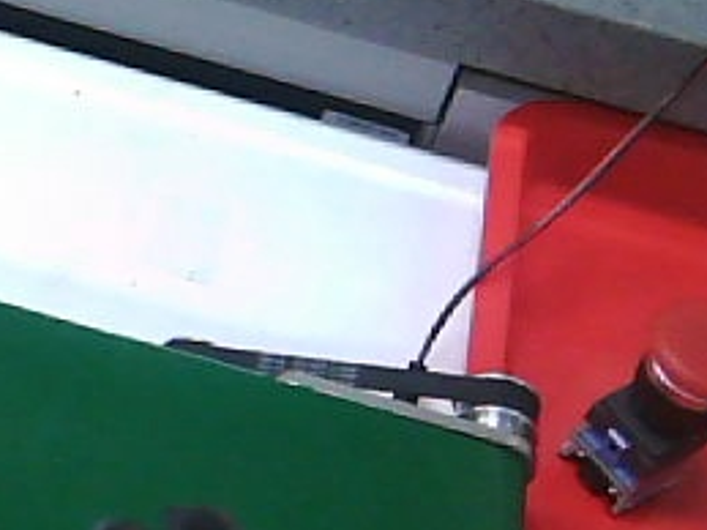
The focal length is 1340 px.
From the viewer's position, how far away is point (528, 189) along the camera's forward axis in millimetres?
561

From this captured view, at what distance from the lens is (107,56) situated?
58.3 cm

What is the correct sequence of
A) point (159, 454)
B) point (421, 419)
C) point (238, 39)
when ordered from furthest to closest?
point (238, 39) → point (421, 419) → point (159, 454)

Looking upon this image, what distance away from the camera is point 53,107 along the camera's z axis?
55.5cm

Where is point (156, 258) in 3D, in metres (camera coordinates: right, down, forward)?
(-0.076, -0.003, 0.516)

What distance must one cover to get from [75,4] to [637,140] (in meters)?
0.236

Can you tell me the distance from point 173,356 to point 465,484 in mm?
92

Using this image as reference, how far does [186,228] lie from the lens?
0.529 metres

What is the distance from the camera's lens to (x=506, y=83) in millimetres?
561

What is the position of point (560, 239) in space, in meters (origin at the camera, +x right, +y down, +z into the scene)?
(0.084, -0.011, 0.573)

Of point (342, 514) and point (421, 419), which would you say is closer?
point (342, 514)

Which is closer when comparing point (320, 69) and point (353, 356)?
point (353, 356)

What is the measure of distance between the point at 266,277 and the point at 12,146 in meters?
0.118

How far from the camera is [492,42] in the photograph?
1.747 ft

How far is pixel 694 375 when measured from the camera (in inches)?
17.24

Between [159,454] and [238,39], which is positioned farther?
[238,39]

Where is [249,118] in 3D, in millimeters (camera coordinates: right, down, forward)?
(-44, -63, 577)

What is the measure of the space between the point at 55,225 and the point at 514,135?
0.190 meters

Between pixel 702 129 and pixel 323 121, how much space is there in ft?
0.496

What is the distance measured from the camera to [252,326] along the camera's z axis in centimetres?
50.6

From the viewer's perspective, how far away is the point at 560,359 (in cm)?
52.9

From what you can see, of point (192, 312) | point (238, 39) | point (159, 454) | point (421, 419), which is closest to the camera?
point (159, 454)

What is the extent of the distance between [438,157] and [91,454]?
0.265 metres
